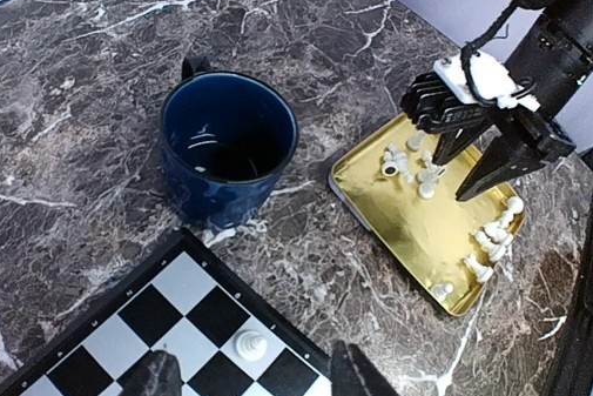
Verify: TCP axis passes within 1 cm of the dark blue mug. Reply YES or NO.
Answer:
NO
In the left-right direction, how far is the chessboard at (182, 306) from the fingers, in centimeters?
Answer:
Left: 4.6 cm
How much lateral travel brings the tool tip in line with the gold tray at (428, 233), in centimeters?
Answer:
Right: 15.9 cm
How far is the gold tray from me, looking through this camera, in centimeters?
Answer:
Around 33.3 cm
What's the depth to the dark blue mug, in centimeters?
Answer:
Around 31.9 cm
Is the white pawn at (250, 343) inside 6.7 cm of the manipulator's finger tips? Reply YES or NO.
Answer:
NO
what depth is the chessboard at
Use centimeters.
Answer:
Around 25.1 cm
